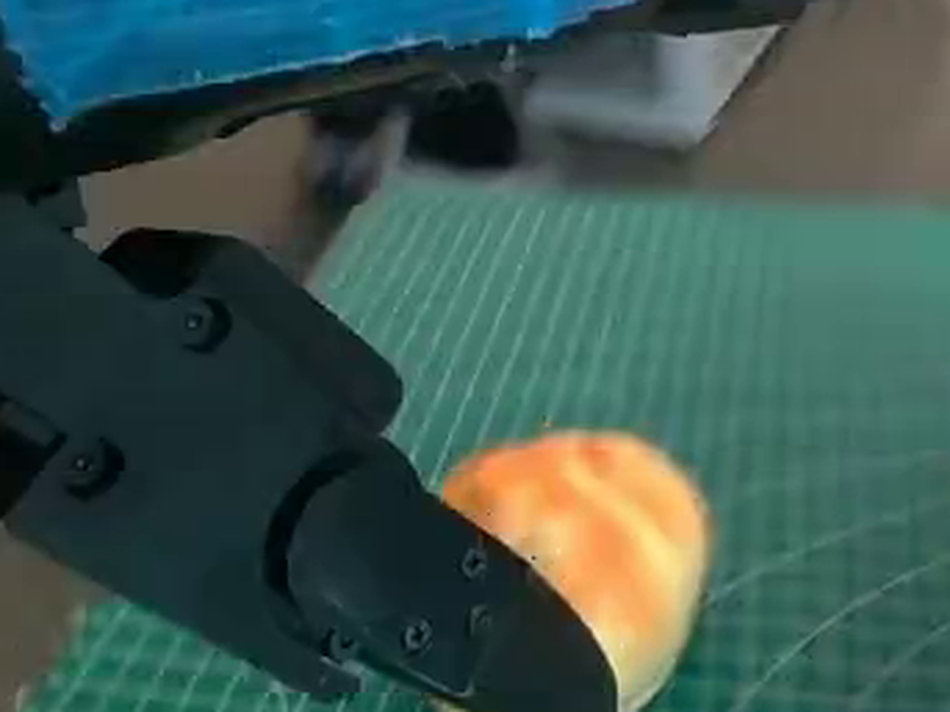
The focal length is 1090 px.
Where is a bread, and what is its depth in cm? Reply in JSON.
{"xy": [596, 508], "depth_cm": 25.0}
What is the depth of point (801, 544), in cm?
29.8
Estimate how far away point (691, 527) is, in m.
0.26
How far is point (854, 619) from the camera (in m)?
0.28
